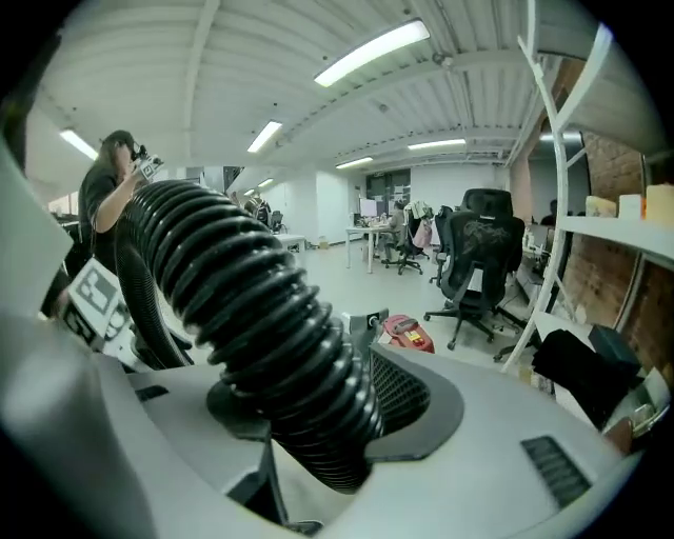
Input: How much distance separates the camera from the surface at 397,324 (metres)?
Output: about 0.729 m
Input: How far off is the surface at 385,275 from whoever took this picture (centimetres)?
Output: about 263.8 cm
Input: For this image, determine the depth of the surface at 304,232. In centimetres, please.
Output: about 531.5 cm
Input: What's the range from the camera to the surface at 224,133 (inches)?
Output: about 87.7 in
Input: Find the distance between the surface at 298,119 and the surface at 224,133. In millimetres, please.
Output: about 1507 mm
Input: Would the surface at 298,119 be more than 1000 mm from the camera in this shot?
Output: yep
